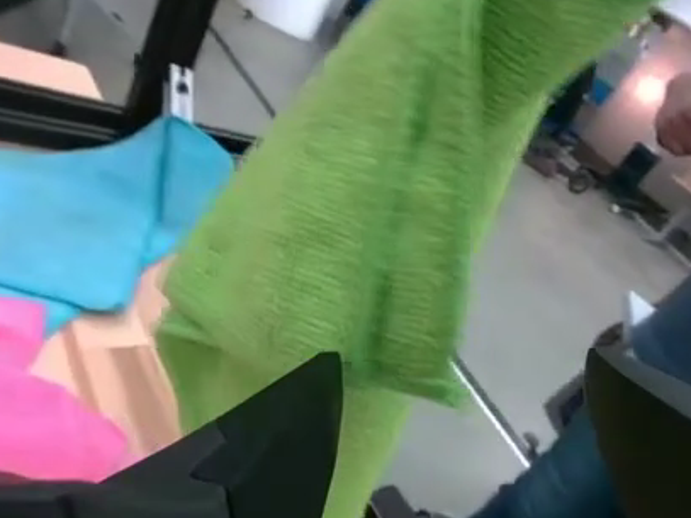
Determine whether pixel (488,325) is positioned at a distance of less than 1.1 m from the camera.
Answer: No
Work out whether pixel (48,175) or pixel (89,124) is the more distant one.
Answer: Pixel (89,124)
Camera distance of pixel (301,38), in metres? A rough figure will do.
Answer: 4.6 m
Can you estimate how far pixel (301,38) is from pixel (89,124), in metres? A rough figure will do.
Answer: 4.4 m
distance camera pixel (600,163)
(in metres) A rough figure will do.
Answer: 5.0 m
Which object, pixel (381,225) or pixel (282,16), has more distance to the camera?
Answer: Pixel (282,16)
